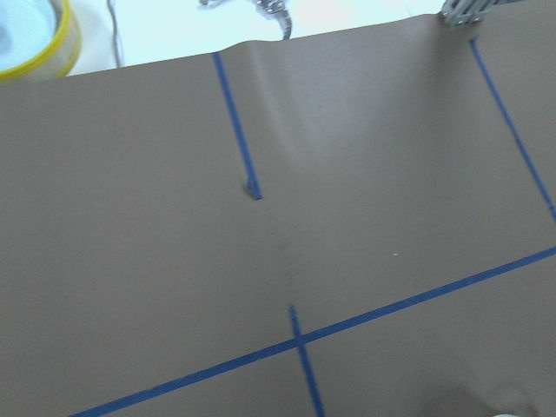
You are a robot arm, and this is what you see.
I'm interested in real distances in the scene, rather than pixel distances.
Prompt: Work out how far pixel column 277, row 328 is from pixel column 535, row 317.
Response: 33 cm

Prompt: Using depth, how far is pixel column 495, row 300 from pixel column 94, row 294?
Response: 48 cm

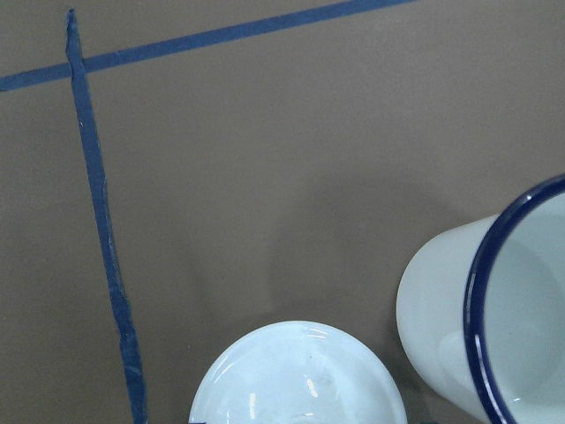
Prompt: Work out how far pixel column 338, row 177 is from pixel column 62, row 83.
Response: 17 cm

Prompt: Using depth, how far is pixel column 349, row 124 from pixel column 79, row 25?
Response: 18 cm

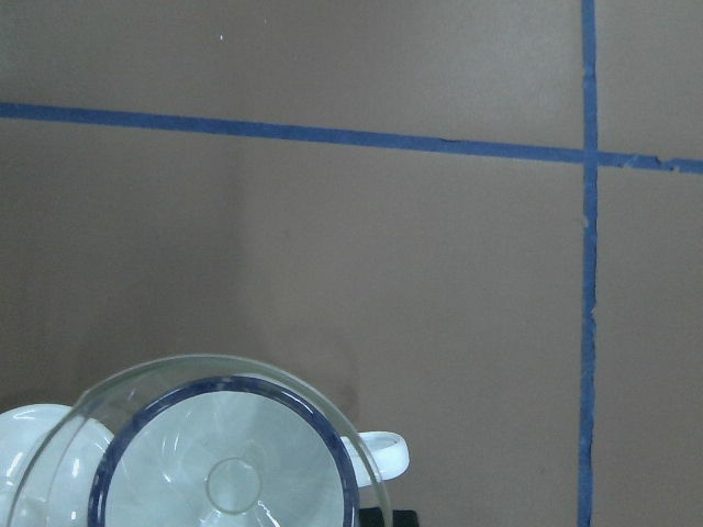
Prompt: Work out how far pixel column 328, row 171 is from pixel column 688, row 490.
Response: 30 cm

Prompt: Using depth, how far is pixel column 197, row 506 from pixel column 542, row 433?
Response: 21 cm

